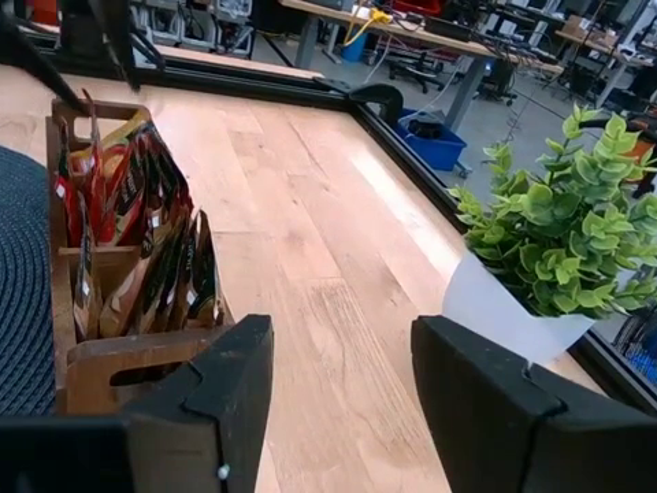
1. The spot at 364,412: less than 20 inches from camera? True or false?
true
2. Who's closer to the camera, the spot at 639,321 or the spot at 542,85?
The nearer one is the spot at 639,321.
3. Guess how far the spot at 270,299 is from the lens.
It's 11.8 inches away.
